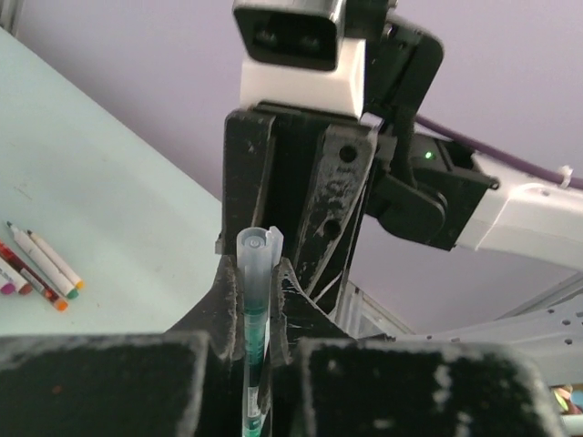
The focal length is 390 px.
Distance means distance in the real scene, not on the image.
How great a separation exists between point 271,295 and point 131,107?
2.206 ft

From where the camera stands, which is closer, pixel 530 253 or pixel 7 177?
pixel 530 253

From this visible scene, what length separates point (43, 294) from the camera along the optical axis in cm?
37.8

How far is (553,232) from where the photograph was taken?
27.0 centimetres

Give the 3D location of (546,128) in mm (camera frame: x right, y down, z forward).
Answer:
(352, -124, 563)

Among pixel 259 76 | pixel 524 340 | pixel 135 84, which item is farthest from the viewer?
pixel 135 84

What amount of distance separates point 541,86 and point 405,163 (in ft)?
1.41

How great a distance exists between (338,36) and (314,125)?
3.8cm

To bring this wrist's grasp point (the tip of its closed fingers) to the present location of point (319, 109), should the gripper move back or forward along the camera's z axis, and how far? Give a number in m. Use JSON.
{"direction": "forward", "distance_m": 0.029}

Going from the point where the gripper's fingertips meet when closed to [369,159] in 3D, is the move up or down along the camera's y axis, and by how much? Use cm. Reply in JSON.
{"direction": "up", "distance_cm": 4.3}

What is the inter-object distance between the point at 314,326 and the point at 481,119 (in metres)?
0.58

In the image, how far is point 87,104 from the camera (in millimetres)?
622

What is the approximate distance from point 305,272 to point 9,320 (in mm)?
329

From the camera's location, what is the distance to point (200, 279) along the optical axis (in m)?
0.53

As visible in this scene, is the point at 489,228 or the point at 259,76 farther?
the point at 489,228

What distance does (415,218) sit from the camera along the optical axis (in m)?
0.25

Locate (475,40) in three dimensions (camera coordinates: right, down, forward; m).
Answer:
(0.243, -0.237, 0.534)

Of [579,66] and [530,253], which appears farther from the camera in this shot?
[579,66]

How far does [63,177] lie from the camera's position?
0.49m

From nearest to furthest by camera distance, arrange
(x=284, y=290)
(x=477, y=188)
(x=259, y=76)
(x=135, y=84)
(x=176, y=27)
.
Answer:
(x=284, y=290) → (x=259, y=76) → (x=477, y=188) → (x=176, y=27) → (x=135, y=84)

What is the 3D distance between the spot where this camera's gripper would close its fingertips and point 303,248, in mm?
29

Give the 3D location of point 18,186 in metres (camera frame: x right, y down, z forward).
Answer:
(-0.326, -0.038, 0.444)

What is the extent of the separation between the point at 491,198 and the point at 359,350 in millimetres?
254

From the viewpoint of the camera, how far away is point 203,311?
0.09 m

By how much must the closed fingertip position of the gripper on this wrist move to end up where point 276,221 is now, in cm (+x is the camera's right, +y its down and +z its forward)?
(0.4, -1.6, 4.8)

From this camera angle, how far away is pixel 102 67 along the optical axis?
659mm

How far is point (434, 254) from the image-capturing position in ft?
2.26
